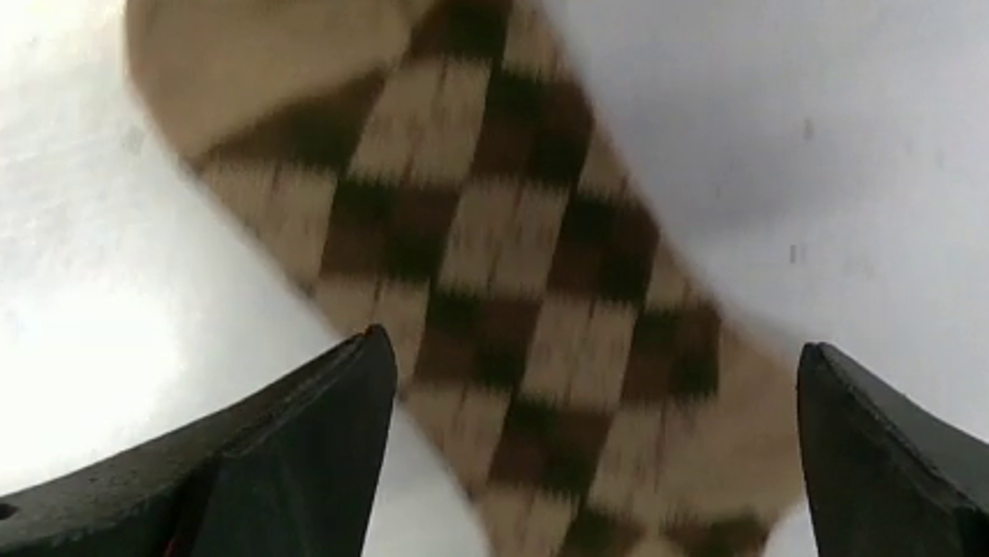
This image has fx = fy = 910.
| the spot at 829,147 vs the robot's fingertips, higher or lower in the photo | higher |
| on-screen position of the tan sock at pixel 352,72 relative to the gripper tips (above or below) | above |
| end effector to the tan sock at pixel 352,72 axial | 2.6 in |
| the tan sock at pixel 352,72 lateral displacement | 2.1 in to the left |
